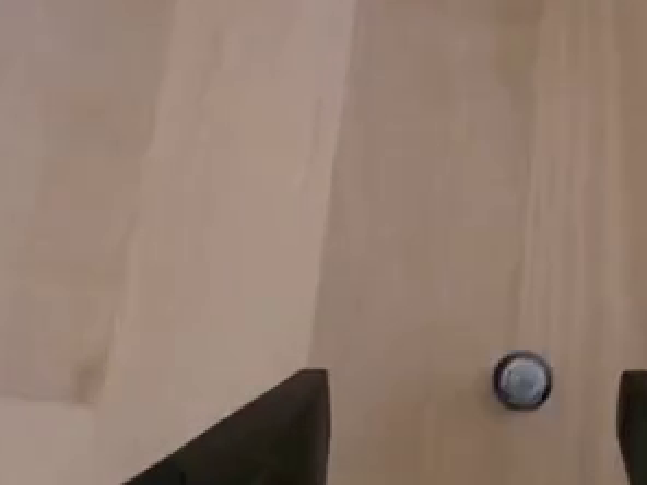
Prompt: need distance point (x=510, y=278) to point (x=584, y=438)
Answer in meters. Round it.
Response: 0.04 meters

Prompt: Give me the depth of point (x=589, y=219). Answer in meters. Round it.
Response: 0.17 meters

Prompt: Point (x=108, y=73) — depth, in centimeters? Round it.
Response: 20 centimeters

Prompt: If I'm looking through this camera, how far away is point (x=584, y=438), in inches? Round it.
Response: 6 inches

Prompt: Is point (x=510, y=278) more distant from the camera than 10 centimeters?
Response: Yes

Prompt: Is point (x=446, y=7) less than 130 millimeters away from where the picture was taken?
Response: No

